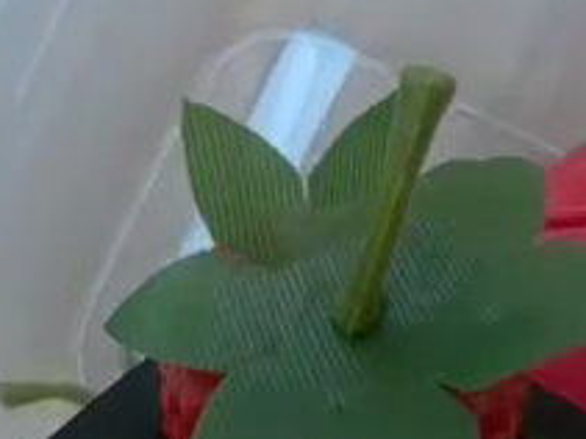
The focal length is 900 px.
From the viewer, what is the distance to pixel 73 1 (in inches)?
6.47

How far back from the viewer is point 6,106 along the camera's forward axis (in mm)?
164

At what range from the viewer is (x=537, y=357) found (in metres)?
0.072

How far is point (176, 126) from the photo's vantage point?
16.2 cm

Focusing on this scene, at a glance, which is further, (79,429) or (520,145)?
(520,145)

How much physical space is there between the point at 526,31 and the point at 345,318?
99 mm

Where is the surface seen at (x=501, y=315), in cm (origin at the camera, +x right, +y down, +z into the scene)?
(1.7, 0.8, 7.5)

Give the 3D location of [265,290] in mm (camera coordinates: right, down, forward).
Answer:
(-2, 6, 77)

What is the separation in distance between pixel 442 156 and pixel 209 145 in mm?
84

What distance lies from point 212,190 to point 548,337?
0.102 feet

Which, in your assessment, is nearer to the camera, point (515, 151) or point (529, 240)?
point (529, 240)

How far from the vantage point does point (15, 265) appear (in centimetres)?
16.3

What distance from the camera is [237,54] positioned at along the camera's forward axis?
161 millimetres

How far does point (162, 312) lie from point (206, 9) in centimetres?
9.6

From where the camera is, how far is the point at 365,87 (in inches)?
6.24

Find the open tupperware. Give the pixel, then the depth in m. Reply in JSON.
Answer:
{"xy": [40, 56], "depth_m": 0.164}

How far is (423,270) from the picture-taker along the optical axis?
0.078 m
